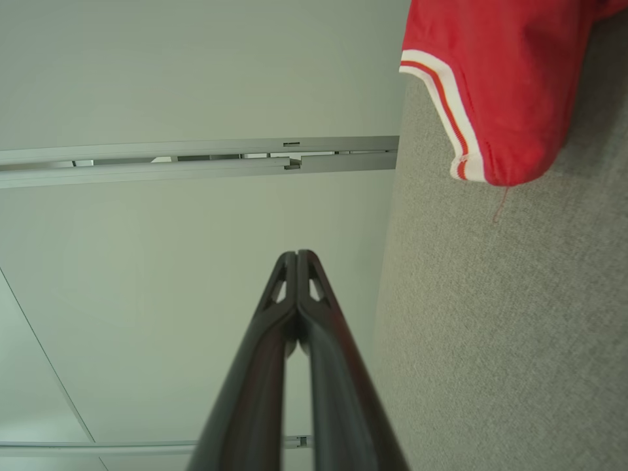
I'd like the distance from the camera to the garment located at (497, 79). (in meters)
~0.125m
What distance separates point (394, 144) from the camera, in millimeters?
~507mm
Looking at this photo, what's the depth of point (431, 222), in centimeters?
~27.5cm
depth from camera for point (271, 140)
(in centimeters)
~48.0cm
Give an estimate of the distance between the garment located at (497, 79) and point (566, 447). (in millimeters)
~171mm
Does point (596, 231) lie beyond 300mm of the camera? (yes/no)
No
